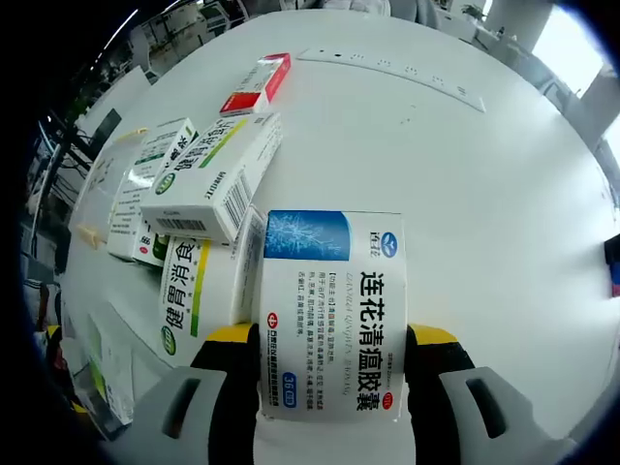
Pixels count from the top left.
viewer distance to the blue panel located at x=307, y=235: 0.105 metres
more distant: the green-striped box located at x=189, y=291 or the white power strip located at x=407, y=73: the white power strip
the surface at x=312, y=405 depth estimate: 0.077 metres
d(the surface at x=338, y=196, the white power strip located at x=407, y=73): 0.241 metres
